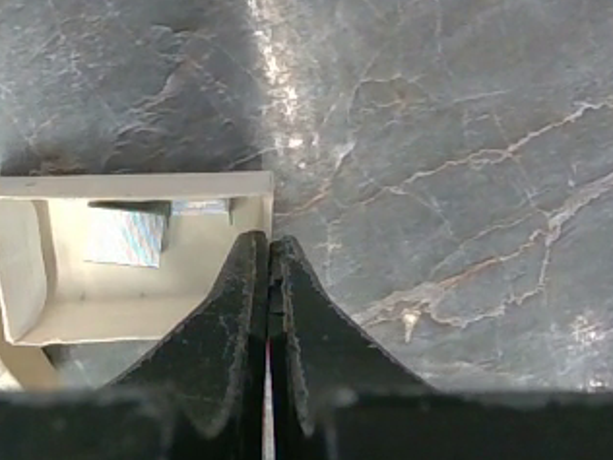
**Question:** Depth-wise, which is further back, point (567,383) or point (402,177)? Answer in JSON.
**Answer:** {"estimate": "point (567,383)"}

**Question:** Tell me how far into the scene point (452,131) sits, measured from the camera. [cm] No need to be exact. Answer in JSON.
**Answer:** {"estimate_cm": 16}

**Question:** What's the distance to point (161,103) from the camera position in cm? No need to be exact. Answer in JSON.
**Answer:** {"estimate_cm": 15}

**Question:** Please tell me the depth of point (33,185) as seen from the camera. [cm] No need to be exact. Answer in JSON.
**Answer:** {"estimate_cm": 14}

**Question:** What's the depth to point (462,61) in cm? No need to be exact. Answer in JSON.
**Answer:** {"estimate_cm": 16}

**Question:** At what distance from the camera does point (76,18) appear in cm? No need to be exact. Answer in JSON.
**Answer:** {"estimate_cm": 14}

